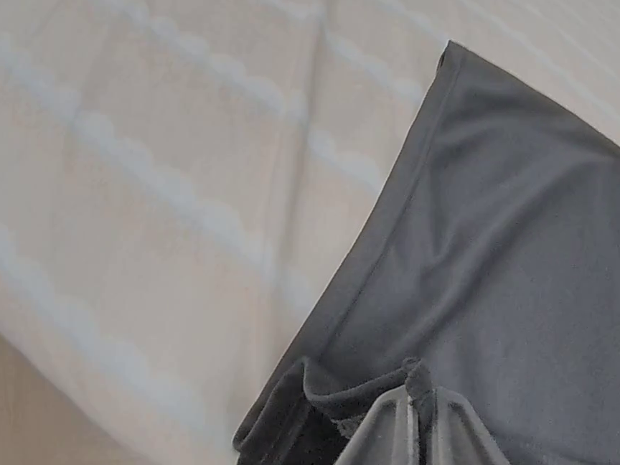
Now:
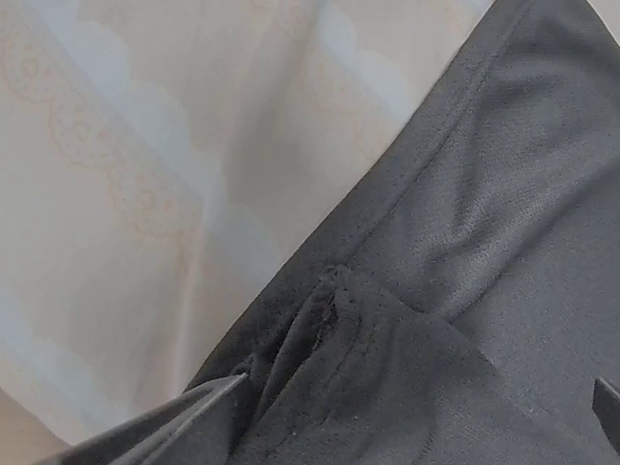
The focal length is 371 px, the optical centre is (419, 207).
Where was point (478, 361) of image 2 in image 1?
[481, 346]
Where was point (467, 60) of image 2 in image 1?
[416, 138]
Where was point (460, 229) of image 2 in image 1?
[440, 251]
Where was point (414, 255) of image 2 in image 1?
[409, 276]
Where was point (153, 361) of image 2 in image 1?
[238, 377]
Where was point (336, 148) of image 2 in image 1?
[339, 217]
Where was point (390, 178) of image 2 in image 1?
[379, 228]
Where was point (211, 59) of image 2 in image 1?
[246, 177]
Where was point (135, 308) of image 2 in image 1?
[223, 340]
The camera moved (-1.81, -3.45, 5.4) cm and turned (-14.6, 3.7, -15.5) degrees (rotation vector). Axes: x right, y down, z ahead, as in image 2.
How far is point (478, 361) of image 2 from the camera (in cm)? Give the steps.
In image 1: (481, 346)
Lens distortion: too large to triangulate
Depth by eye ≈ 14.2 cm
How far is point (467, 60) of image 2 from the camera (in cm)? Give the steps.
In image 1: (416, 138)
Lens distortion: small
Without the rotation = (416, 138) rotated by (14.6, -3.7, 15.5) degrees = (425, 33)
Shift in x = 425 - 467 = -42 px
Pixels from centre = 425 - 419 = 6 px
Depth = (focal length * move right - pixels from centre * move ahead) / shift = (371 * (-1.81) - 6 * 5.4) / (-42) = (-671.51 - 32.4) / (-42) = -703.91 / (-42) = 16.8 cm
